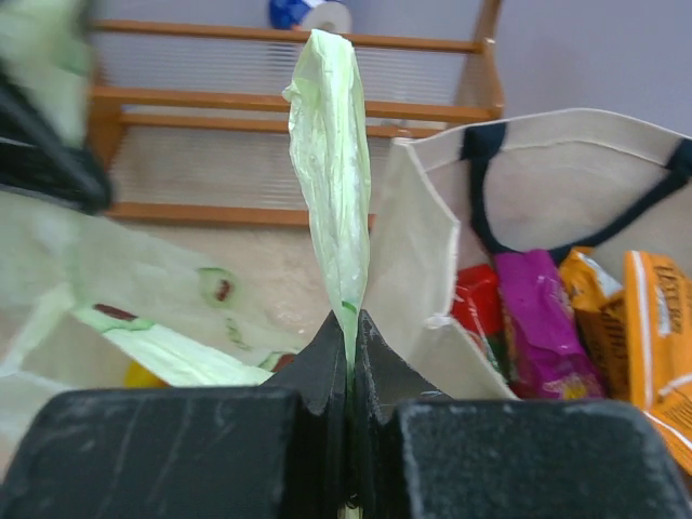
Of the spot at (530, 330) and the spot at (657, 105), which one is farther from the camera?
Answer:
the spot at (657, 105)
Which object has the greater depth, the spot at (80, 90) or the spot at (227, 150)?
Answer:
the spot at (227, 150)
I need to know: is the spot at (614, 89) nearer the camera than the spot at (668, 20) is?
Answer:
no
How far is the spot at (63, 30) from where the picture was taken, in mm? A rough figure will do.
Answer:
169 millimetres
